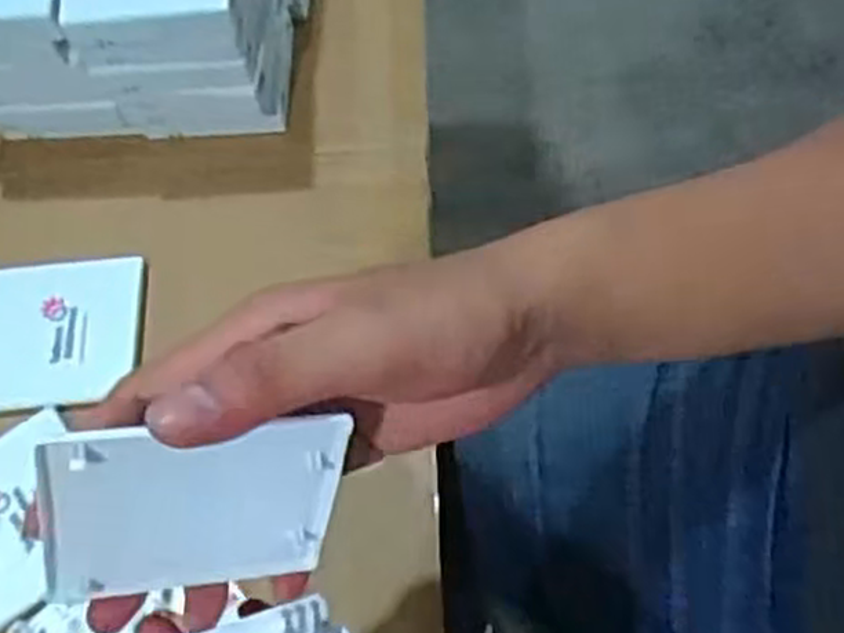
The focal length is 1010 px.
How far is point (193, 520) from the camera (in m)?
0.306
